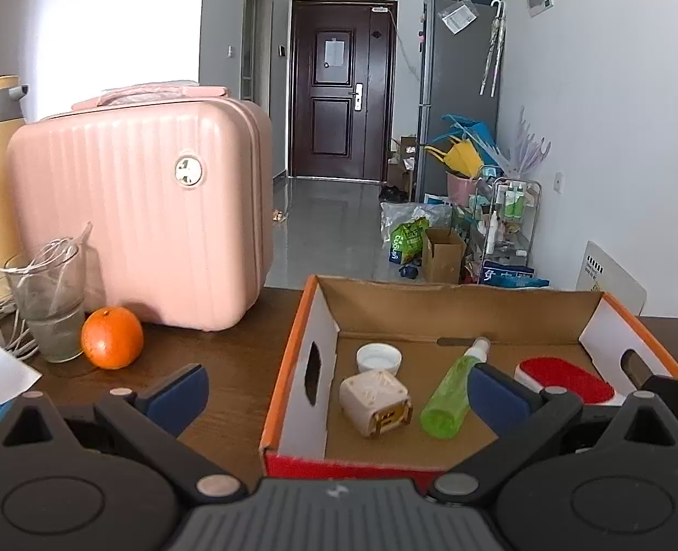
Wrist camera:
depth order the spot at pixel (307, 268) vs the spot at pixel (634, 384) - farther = the spot at pixel (307, 268)
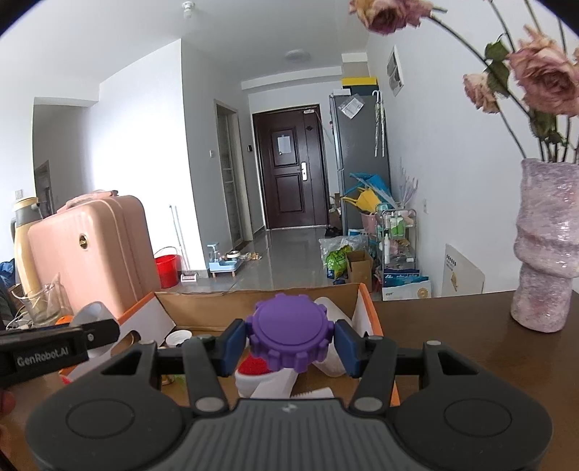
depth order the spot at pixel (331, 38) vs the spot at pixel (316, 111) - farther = the spot at pixel (316, 111)
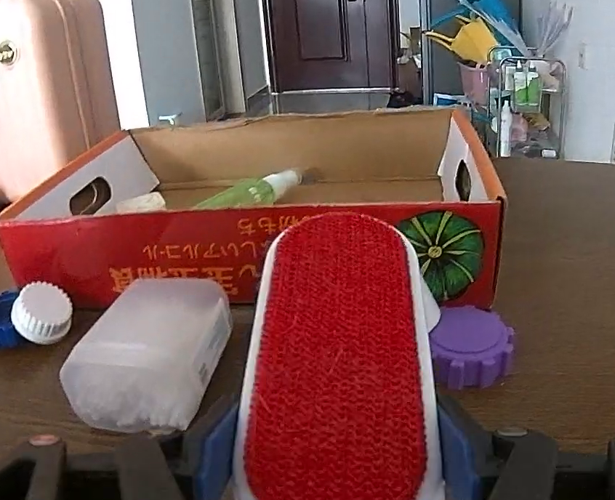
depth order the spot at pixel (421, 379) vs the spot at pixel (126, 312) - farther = the spot at pixel (126, 312)
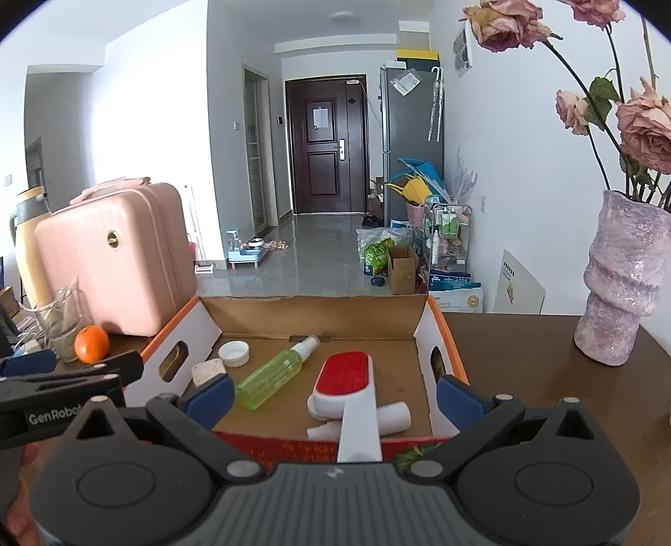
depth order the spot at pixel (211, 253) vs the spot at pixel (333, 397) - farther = the spot at pixel (211, 253)
